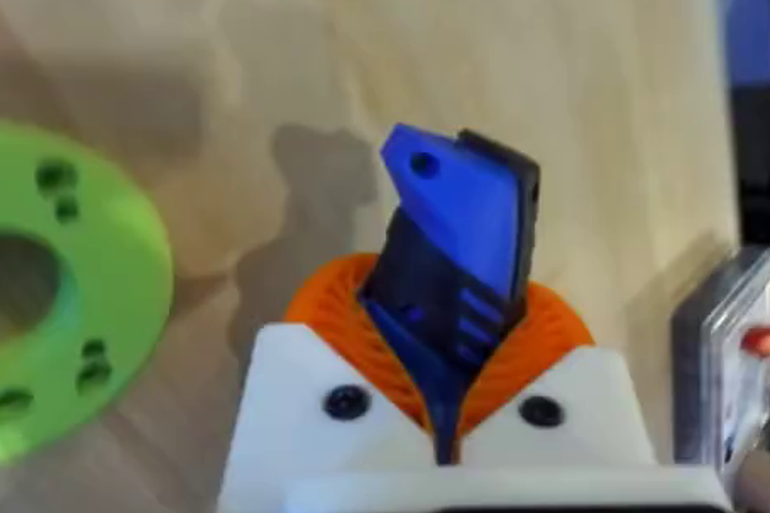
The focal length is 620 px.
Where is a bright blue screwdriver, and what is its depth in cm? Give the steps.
Location: (452, 249)
Edges: (364, 283), (523, 307)
Apparent size = √((523 - 364)² + (307 - 283)²) = 161 px
Actual size ≈ 4.5 cm
Depth = focal length × actual size / apparent size = 620 × 4.5 / 161 = 17.3 cm
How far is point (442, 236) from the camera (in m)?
0.165
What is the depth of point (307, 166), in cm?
22.2
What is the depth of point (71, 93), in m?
0.167
